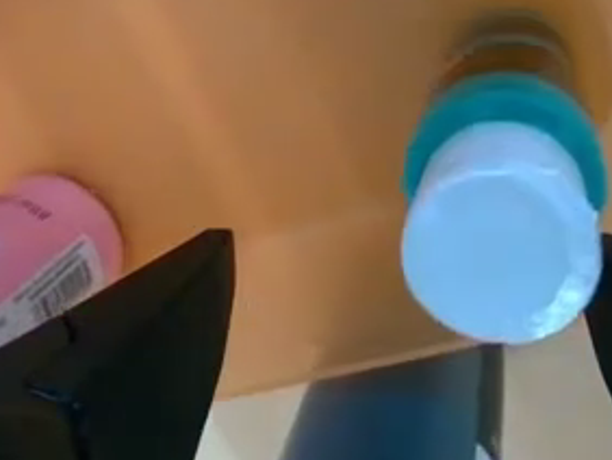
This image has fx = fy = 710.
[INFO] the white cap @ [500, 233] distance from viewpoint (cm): 9
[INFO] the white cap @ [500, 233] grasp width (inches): 1
